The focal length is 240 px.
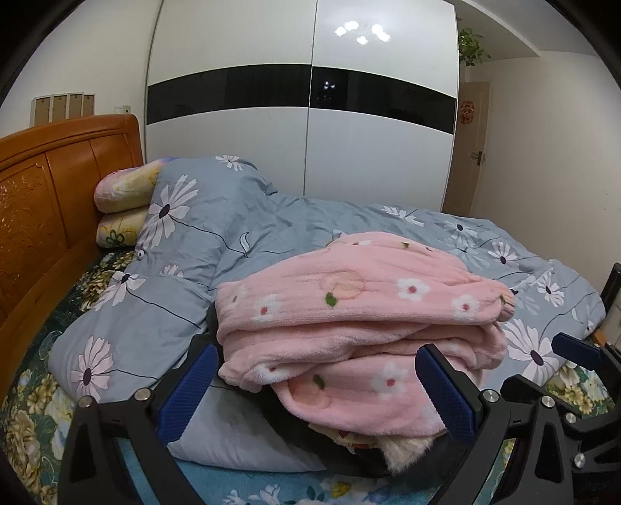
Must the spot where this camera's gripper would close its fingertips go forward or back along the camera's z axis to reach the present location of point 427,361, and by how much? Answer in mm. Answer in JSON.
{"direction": "back", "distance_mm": 35}

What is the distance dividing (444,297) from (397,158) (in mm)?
1413

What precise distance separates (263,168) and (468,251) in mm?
1169

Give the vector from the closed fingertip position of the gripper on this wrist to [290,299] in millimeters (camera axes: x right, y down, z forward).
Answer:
(-23, -9, 90)

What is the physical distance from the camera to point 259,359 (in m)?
0.196

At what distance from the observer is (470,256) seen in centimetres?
74.2

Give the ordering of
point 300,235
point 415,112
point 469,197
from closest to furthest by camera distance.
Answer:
point 300,235 → point 415,112 → point 469,197

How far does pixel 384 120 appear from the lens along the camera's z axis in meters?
1.196

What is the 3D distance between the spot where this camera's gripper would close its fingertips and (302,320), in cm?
7.5

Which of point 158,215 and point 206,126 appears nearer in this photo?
point 158,215

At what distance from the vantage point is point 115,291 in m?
0.424

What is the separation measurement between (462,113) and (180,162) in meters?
3.211

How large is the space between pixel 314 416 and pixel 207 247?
48.7 cm

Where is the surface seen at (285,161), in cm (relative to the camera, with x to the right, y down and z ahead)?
(-17.6, -65.4, 129.4)

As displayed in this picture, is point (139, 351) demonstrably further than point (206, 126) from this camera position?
No

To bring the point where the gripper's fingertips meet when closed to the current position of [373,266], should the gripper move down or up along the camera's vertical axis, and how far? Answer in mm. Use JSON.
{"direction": "up", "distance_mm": 40}

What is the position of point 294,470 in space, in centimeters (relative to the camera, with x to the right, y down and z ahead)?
(-2.8, 26.8, 23.8)

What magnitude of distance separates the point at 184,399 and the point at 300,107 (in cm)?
144.4

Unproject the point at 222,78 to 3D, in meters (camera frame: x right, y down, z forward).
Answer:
(-0.533, -1.120, 0.962)

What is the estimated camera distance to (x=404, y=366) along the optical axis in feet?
0.623

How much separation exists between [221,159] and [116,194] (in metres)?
0.416

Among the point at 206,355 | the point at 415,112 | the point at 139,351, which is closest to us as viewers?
the point at 206,355

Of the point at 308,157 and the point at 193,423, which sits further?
the point at 308,157

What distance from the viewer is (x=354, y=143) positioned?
126.8 cm

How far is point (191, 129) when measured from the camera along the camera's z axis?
110.2 cm

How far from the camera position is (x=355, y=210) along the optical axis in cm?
106.5

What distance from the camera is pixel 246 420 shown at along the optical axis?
0.897 ft
